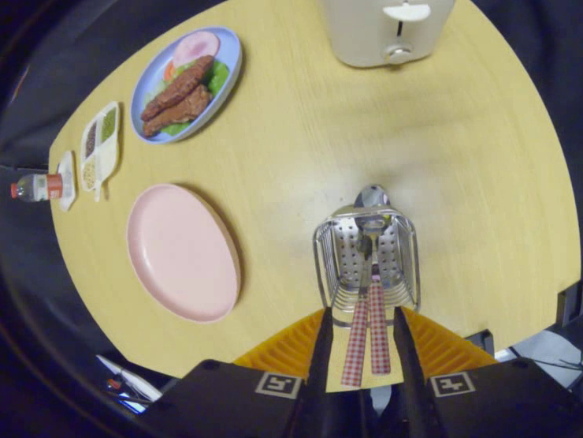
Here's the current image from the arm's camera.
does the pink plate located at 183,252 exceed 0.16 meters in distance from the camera Yep.
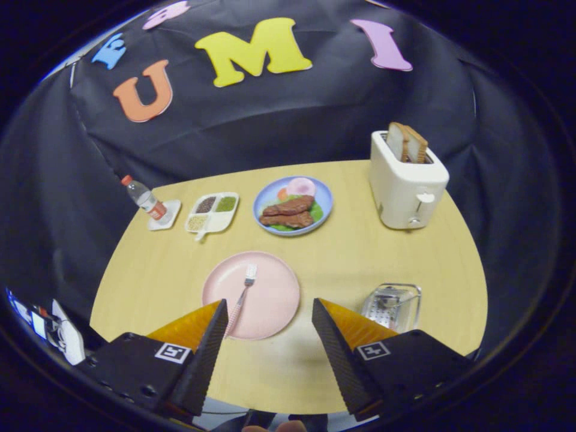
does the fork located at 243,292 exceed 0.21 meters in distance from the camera Yep.
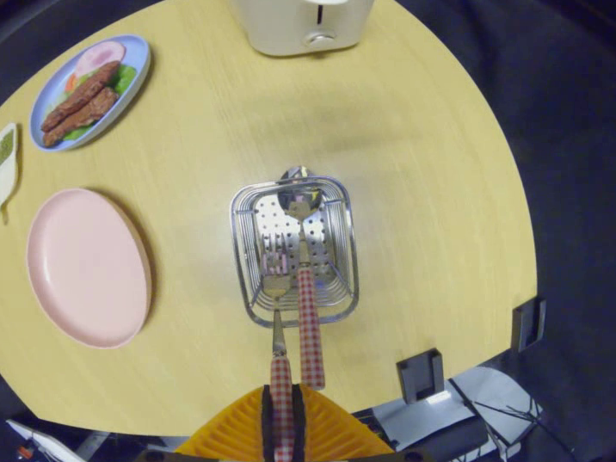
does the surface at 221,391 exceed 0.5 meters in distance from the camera Nope.
